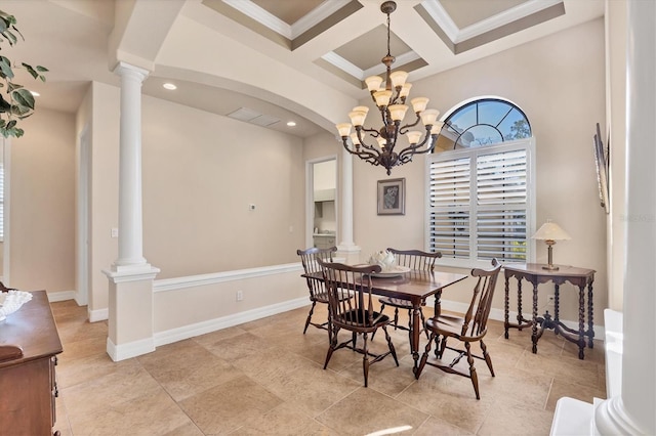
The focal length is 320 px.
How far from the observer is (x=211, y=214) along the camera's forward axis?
5516 mm

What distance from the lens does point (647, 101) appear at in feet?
2.35

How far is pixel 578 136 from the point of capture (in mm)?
3439

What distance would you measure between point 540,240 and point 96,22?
4.84 meters

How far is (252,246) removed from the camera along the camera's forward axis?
6121 mm

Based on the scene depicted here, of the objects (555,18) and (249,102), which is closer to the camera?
(555,18)

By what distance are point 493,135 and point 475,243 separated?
4.59 ft

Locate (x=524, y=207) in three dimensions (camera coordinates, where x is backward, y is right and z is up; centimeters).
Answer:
(-375, 231, 13)

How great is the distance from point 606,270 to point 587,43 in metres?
2.40

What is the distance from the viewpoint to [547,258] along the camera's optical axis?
3.50 m

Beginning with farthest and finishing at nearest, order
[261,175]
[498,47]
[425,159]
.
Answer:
[261,175] > [425,159] > [498,47]

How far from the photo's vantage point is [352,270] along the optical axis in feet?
7.88

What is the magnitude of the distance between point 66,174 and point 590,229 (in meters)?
7.17

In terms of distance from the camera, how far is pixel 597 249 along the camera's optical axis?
3.33 metres

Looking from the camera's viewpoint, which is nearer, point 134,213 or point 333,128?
point 134,213

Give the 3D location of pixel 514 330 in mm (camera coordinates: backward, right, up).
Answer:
(-3617, 2111, -1273)

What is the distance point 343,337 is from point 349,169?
9.36 ft

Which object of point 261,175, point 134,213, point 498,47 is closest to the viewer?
point 134,213

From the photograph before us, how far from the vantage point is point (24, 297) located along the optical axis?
67.8 inches

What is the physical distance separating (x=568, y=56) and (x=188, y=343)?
16.8 ft

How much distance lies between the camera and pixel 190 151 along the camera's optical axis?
5.23 meters

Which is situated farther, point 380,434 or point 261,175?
point 261,175

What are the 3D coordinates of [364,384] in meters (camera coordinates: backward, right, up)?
(-2.47, 0.28, -1.29)
